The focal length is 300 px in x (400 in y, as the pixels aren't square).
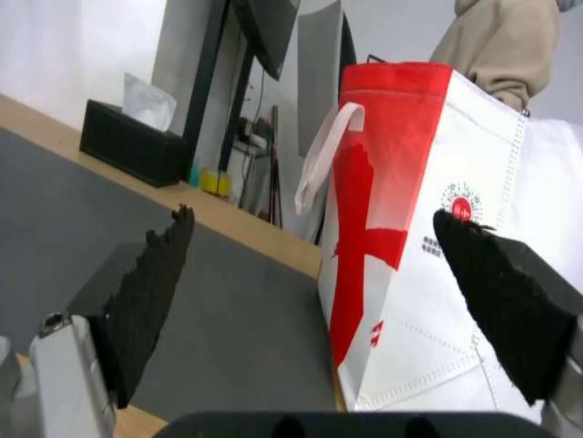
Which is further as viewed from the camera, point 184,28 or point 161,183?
point 184,28

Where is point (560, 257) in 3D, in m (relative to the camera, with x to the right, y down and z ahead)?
(0.267, 0.030, 0.289)

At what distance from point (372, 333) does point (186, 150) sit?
0.733 metres

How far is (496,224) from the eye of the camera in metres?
0.295

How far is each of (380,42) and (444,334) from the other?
298.4 centimetres

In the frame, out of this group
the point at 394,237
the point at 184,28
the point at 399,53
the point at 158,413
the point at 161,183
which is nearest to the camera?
the point at 158,413

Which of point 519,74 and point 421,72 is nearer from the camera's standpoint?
point 421,72

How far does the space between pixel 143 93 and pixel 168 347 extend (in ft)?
1.921

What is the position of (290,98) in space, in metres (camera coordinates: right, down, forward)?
(-0.011, -0.869, 2.881)

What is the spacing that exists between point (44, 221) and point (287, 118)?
264.0 cm

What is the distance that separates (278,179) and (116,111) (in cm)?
232.8

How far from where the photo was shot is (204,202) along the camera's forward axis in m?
0.742

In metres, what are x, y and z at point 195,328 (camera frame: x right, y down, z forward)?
(-0.114, 0.099, 0.348)

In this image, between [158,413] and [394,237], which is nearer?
[158,413]

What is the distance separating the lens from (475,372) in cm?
31.4

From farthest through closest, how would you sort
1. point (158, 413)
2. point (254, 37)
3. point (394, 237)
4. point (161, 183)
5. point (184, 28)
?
point (254, 37)
point (184, 28)
point (161, 183)
point (394, 237)
point (158, 413)

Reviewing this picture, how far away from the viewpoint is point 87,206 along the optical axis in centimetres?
45.3

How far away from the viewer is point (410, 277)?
30.1 cm

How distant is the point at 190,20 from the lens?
94.2 cm

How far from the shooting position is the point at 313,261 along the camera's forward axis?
28.06 inches

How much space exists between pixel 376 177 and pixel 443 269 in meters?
0.098

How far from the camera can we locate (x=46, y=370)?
0.063m

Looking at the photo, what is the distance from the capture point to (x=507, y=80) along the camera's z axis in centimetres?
80.8
